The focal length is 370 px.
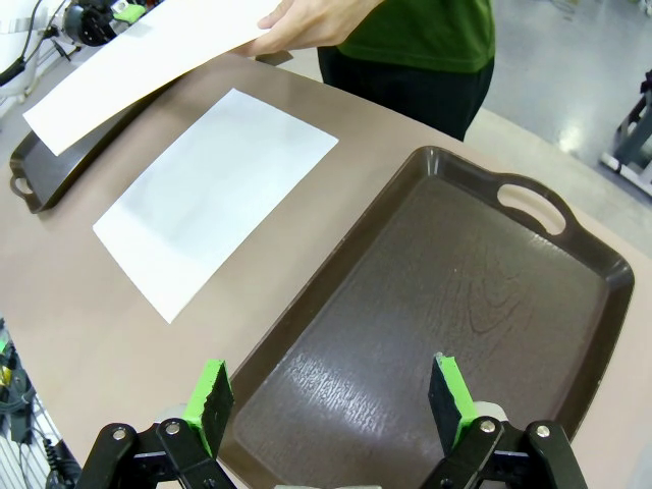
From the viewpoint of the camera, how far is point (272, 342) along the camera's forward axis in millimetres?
326

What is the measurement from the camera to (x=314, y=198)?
0.412m

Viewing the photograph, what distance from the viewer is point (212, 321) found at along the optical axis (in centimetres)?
36.8

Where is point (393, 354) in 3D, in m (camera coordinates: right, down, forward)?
(0.060, 0.089, 0.323)

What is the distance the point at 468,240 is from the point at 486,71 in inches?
15.74

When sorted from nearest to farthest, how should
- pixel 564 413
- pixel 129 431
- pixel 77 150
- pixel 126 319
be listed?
pixel 129 431 → pixel 564 413 → pixel 126 319 → pixel 77 150

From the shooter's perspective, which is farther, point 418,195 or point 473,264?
point 418,195

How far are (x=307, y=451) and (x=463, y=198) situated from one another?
301mm

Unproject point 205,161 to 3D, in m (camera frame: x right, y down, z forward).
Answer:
(-0.164, -0.126, 0.465)

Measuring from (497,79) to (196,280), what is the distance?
197.9 cm

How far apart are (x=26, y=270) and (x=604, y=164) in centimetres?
216.9

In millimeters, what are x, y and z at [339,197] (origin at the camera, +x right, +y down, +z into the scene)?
(13, -65, 408)

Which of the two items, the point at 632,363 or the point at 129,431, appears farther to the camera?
the point at 632,363

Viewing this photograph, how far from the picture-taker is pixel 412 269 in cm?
35.5

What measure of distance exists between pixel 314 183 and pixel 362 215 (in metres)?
0.090

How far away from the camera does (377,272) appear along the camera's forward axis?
14.16 inches

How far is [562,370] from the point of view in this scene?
0.944ft

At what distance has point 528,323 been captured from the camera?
0.313 metres

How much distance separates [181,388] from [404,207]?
0.302 m

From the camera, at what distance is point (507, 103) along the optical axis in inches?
64.52

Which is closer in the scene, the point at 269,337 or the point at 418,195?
the point at 269,337

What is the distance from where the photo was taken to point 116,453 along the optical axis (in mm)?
79

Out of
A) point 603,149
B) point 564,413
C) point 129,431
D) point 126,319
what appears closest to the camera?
point 129,431
